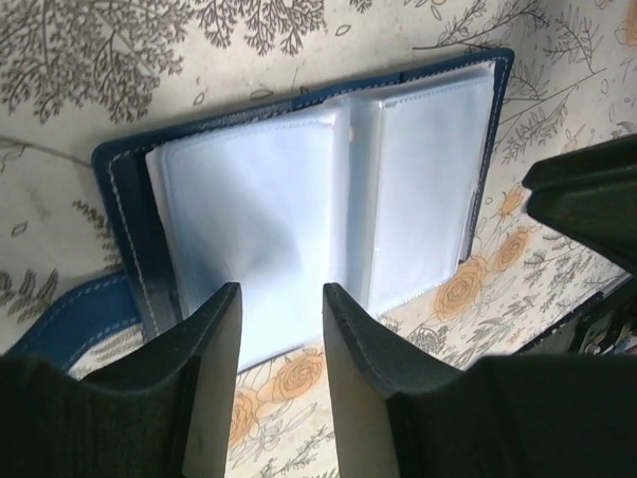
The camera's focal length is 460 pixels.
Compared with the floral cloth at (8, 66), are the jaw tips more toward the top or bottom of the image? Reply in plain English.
The jaw tips are nearer the bottom of the image than the floral cloth at (8, 66).
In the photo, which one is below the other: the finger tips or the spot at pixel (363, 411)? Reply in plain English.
The spot at pixel (363, 411) appears below the finger tips in the photo.
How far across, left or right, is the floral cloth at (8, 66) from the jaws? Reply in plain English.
0.060 m to the left, more or less.
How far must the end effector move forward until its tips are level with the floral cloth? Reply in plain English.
Around 0.010 m to go.
